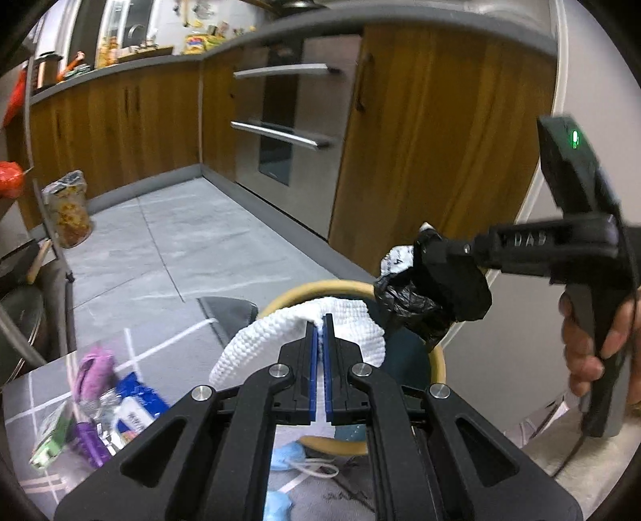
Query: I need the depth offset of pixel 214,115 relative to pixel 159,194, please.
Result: -16.4 cm.
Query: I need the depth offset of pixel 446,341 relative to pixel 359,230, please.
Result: -21.5 cm.
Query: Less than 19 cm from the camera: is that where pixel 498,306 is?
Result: No.
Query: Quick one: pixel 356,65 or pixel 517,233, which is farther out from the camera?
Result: Pixel 356,65.
